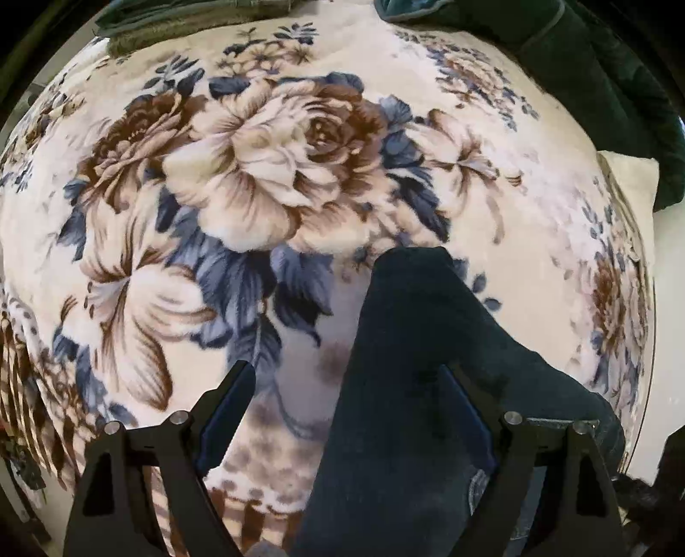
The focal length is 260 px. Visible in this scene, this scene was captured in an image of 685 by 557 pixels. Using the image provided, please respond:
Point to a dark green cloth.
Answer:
[600,77]

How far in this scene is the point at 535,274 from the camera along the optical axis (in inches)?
6.75

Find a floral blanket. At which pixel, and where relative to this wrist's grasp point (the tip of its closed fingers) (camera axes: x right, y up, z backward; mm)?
[266,171], offset (-52, 112, -22)

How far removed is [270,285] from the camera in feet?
0.463

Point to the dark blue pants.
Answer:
(410, 385)

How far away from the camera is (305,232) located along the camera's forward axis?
150mm

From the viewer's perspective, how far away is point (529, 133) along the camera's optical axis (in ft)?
0.702

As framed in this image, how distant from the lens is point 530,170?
196 millimetres

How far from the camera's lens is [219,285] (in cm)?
13.6

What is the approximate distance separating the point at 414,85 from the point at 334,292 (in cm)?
22.4

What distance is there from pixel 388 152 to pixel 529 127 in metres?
0.229

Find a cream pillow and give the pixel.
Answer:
[629,175]

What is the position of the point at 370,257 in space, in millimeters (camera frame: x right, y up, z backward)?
(14, 19, -153)

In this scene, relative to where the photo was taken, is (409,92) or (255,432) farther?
(409,92)

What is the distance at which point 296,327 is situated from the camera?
14.0 cm

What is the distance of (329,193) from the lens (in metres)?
0.156

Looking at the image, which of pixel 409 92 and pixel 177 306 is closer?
pixel 177 306

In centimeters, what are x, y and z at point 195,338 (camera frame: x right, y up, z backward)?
(-8.6, -2.8, -12.9)

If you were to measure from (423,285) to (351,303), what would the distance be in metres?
0.045

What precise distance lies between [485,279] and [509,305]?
2.9 cm
